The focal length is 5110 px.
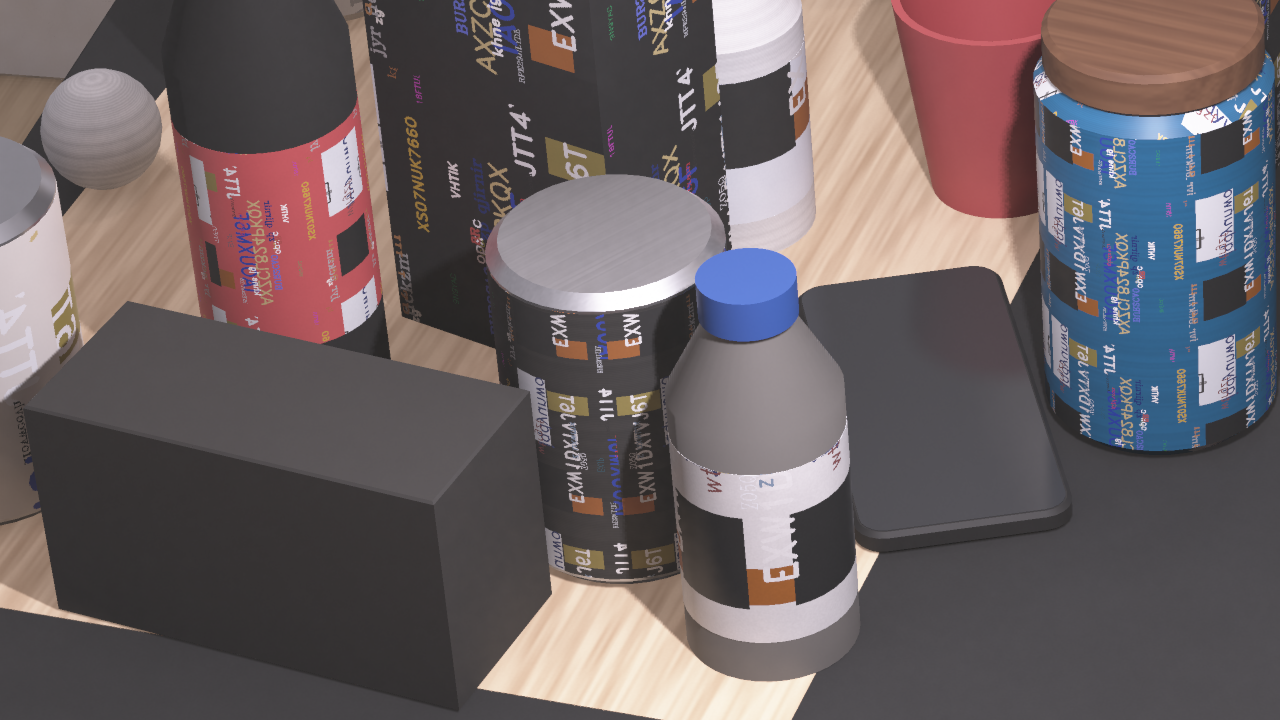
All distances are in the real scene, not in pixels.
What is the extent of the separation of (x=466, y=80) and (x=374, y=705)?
217 millimetres

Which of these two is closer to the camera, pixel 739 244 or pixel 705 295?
pixel 705 295

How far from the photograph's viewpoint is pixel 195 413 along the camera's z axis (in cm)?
155.6

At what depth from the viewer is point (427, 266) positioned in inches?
67.33

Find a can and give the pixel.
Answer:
(601, 358)

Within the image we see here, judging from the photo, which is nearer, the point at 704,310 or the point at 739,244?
the point at 704,310

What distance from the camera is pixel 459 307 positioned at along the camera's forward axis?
5.615 feet

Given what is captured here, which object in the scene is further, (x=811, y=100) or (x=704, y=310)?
(x=811, y=100)

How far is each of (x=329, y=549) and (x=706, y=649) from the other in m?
0.12

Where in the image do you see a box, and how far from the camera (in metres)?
[292, 502], 1.536 metres

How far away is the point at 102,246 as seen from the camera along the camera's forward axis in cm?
178.4

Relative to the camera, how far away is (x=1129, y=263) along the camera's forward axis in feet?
5.21

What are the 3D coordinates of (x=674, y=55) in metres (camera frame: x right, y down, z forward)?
(0.011, -0.098, 1.649)

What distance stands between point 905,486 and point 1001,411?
50 mm

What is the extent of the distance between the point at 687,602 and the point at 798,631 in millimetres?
37

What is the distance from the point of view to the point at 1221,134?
156.4cm

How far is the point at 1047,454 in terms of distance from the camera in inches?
63.98

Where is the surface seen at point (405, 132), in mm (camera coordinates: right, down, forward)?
(-77, -75, 1682)

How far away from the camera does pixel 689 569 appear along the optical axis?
5.075 ft
